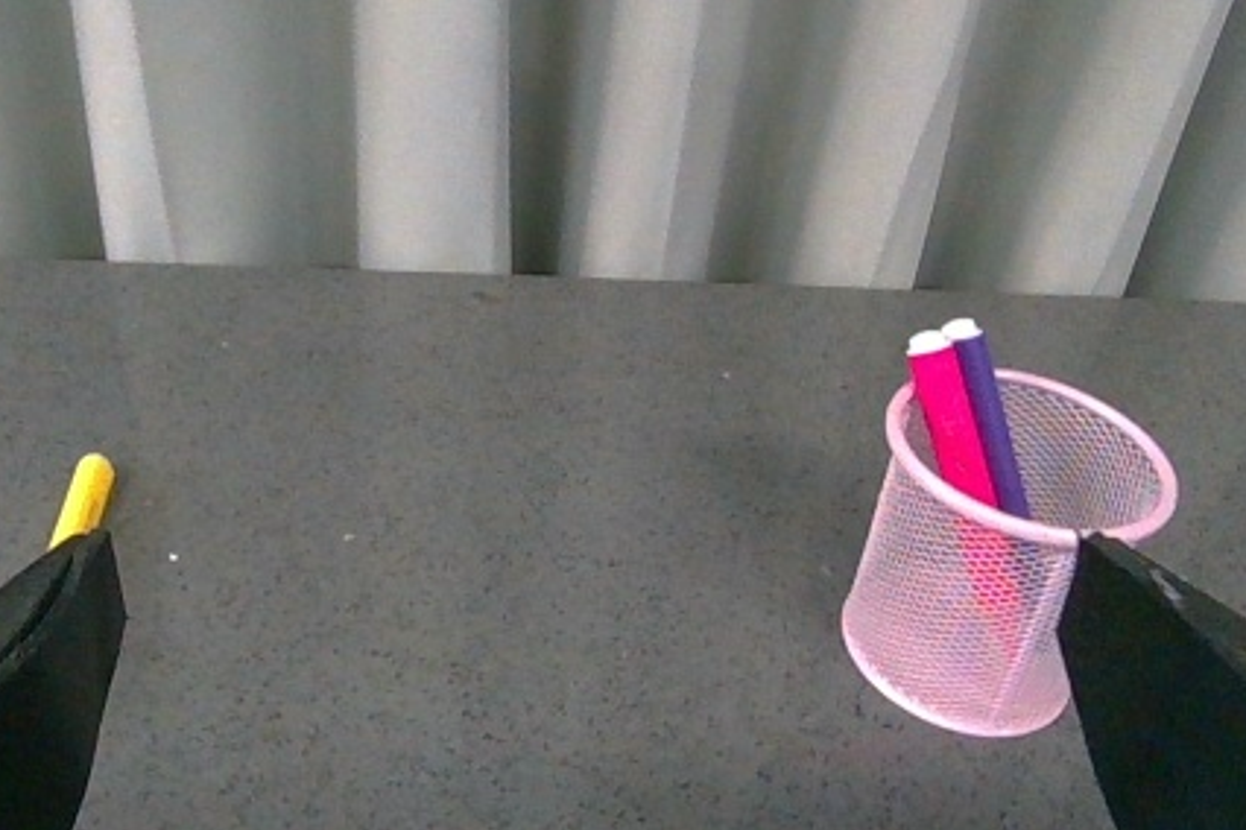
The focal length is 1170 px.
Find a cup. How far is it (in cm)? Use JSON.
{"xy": [972, 597], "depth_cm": 37.2}
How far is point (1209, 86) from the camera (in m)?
0.643
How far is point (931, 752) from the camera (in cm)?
39.0
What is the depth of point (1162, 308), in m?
0.679
